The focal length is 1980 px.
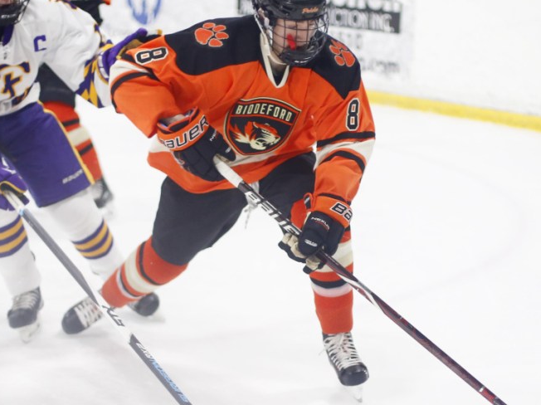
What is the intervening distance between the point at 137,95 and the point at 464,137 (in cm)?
624

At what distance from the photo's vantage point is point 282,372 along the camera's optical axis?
5.61 metres

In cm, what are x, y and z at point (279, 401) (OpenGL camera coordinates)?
(2, -53, -524)

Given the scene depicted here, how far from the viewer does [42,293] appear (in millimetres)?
6862

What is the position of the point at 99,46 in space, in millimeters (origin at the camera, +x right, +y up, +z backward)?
(-514, 471, -5988)

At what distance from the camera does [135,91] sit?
4.89 meters

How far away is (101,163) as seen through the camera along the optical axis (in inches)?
399

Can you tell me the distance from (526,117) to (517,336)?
5.17 metres

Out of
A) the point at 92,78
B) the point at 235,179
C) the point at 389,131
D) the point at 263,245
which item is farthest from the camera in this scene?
the point at 389,131

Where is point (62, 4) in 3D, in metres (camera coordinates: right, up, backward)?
(-0.63, 0.60, -6.03)

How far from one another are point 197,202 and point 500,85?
20.2 feet

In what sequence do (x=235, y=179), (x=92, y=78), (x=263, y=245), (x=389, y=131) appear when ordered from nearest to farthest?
(x=235, y=179) → (x=92, y=78) → (x=263, y=245) → (x=389, y=131)

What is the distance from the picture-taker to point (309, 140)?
5.34m

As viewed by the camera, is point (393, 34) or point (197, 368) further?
point (393, 34)

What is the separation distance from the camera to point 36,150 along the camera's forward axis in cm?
596

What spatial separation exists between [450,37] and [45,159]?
233 inches

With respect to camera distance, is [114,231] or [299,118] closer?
[299,118]

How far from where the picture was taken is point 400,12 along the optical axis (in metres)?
11.9

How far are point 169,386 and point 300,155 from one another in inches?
36.2

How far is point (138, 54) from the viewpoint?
4982mm

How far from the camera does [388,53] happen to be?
12140mm

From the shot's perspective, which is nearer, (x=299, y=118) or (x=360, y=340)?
(x=299, y=118)

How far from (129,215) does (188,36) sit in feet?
11.9
